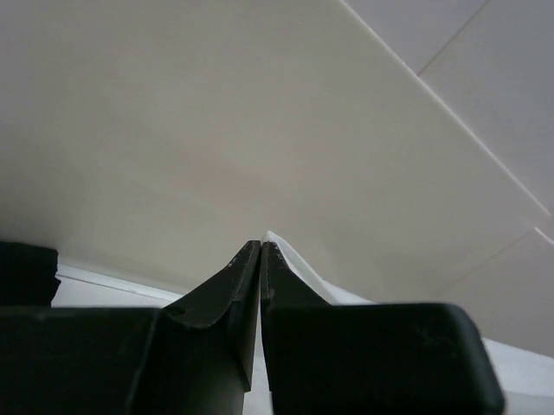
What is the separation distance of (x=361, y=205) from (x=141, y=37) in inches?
15.95

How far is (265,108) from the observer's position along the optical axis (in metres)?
0.424

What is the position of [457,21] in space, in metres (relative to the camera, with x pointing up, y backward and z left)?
(0.231, -0.403, -0.226)

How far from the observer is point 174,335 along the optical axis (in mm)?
41

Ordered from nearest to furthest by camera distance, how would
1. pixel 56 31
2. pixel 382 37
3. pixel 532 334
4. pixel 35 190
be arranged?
1. pixel 56 31
2. pixel 382 37
3. pixel 35 190
4. pixel 532 334

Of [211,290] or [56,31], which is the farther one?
[56,31]

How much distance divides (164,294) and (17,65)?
421 millimetres

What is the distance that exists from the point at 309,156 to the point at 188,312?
430 mm

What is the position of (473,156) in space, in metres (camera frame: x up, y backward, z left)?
(0.091, -0.551, -0.335)

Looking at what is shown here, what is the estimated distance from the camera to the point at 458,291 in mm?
827

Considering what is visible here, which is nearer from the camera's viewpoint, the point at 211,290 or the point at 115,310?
the point at 115,310

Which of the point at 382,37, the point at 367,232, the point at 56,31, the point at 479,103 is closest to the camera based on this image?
the point at 56,31

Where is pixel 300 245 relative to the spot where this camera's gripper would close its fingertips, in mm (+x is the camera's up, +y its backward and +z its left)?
(-45, -468, -60)

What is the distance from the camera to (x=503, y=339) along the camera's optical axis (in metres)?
0.723

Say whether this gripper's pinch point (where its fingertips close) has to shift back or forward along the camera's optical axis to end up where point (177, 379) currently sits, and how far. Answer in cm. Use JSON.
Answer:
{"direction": "back", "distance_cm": 10.7}

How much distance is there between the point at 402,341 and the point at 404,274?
31.18 inches

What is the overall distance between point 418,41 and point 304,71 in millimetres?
148

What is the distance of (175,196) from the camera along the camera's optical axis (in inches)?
19.31

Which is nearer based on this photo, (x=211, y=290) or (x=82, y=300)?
(x=211, y=290)

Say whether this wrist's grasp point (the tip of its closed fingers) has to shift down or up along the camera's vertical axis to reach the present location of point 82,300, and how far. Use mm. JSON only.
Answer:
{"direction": "down", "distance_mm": 122}

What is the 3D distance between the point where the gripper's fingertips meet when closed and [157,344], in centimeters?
11.4

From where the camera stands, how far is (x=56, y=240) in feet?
1.667

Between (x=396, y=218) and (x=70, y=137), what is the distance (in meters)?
0.527

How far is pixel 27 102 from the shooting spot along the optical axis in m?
0.368

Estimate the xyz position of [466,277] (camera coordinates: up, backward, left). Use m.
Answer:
(-0.159, -0.822, -0.481)

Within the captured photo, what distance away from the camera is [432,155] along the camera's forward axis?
529 mm

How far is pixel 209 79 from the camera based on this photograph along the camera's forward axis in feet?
1.270
